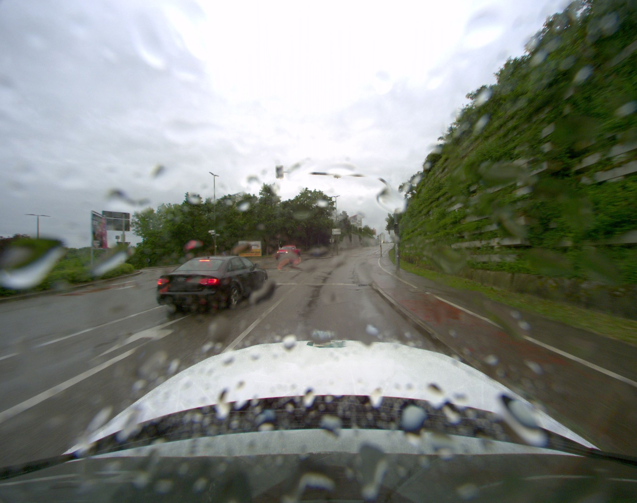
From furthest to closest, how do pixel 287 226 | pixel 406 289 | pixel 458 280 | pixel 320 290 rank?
pixel 287 226 → pixel 458 280 → pixel 320 290 → pixel 406 289

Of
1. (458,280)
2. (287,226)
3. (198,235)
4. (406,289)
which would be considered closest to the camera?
(406,289)

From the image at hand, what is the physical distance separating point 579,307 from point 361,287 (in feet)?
20.2

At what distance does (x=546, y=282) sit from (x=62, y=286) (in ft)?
57.0

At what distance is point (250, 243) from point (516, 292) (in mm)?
38164

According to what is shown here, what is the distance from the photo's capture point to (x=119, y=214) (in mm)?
18660

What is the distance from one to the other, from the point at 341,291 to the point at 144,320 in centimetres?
585

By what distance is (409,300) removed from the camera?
254 inches

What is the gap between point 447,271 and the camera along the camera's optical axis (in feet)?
38.8

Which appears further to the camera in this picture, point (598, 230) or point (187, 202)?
point (187, 202)

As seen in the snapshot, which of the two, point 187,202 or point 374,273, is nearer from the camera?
point 374,273

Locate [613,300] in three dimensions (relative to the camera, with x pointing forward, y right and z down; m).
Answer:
(4.53, 5.74, 0.94)

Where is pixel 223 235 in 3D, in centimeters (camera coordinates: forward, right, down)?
(3833, -1509, -251)

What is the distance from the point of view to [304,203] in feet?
169

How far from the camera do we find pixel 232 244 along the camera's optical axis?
39438 mm

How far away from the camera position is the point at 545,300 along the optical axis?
589 centimetres

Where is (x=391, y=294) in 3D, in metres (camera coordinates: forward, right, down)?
(7.41, 2.27, 1.33)

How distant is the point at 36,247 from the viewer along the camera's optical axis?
28.8 m

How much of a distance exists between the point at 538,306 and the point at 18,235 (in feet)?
161

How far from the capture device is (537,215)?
23.8 ft

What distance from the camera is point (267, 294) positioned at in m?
8.47

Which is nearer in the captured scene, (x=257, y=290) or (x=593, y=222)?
(x=593, y=222)

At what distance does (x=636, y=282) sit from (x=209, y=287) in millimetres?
8408
